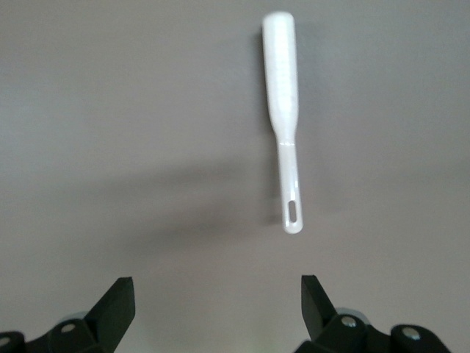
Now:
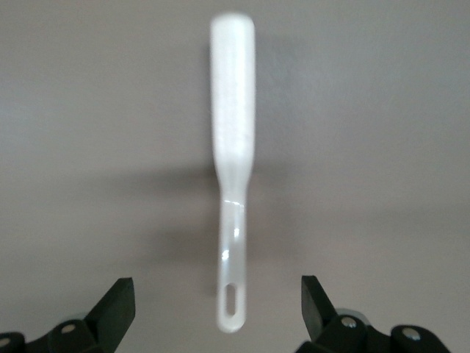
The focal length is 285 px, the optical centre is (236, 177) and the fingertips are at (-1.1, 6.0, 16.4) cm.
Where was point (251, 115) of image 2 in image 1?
[295, 82]
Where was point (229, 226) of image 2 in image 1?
[285, 161]
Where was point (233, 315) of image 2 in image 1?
[294, 222]
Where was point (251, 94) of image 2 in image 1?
[294, 67]
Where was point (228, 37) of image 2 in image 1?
[275, 29]
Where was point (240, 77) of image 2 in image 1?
[285, 56]
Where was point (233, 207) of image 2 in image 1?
[286, 148]
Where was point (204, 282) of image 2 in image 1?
[265, 212]
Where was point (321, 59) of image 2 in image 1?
[338, 37]
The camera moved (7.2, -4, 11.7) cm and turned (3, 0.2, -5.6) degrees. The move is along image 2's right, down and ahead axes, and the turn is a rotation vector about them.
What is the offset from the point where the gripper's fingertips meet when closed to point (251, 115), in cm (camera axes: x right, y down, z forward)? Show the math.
Match in image 1: (295, 82)
Lens distortion: small
Without the rotation = (295, 82) rotated by (-3, -0.2, 5.6) degrees = (301, 104)
Shift in x = 301 - 251 = 50 px
Pixels from centre = 301 - 236 = 65 px
Depth = (focal length × move right - pixels from centre × move ahead) / shift = (285 × 7.2 - 65 × 11.7) / 50 = (2052 - 760.5) / 50 = 1291.5 / 50 = 25.8 cm
Right of the camera = (x - centre x) × depth / focal length = (251 - 236) × 25.8 / 285 = 1.4 cm
Down from the camera = (y - centre y) × depth / focal length = (115 - 177) × 25.8 / 285 = -5.6 cm
From the fingertips = (right, down, depth) - fingertips = (1.4, -5.6, 25.8) - (-1.1, 6.0, 16.4) = (2.5, -11.6, 9.4) cm
Between the fingers? no
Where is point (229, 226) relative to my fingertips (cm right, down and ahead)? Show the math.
Match in image 1: (285, 161)
Lens distortion: small
Without the rotation = (285, 161) rotated by (-3, -0.2, 5.6) degrees = (285, 181)
Shift in x = 285 - 229 = 56 px
Pixels from centre = 285 - 236 = 49 px
Depth = (focal length × move right - pixels from centre × move ahead) / shift = (285 × 7.2 - 49 × 11.7) / 56 = (2052 - 573.3) / 56 = 1478.7 / 56 = 26.4 cm
Right of the camera = (x - centre x) × depth / focal length = (229 - 236) × 26.4 / 285 = -0.6 cm
Down from the camera = (y - centre y) × depth / focal length = (226 - 177) × 26.4 / 285 = 4.5 cm
From the fingertips = (right, down, depth) - fingertips = (-0.6, 4.5, 26.4) - (-1.1, 6.0, 16.4) = (0.5, -1.5, 10.0) cm
Between the fingers? no
